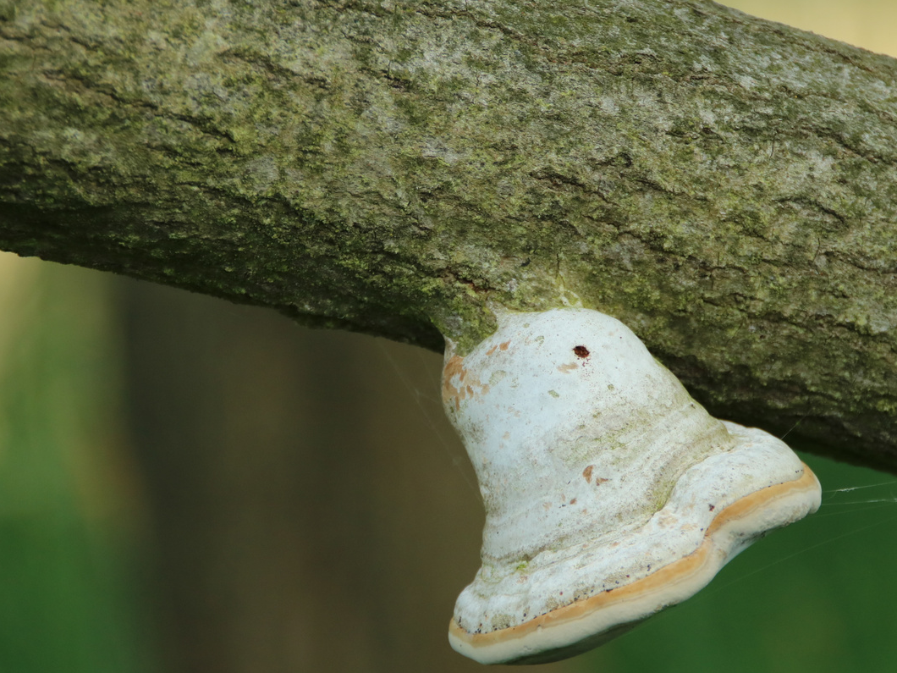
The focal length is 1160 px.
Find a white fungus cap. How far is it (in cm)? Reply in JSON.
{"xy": [597, 487], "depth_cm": 22.8}
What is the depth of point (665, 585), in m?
0.211
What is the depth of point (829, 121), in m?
0.260
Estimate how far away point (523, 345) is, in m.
0.239
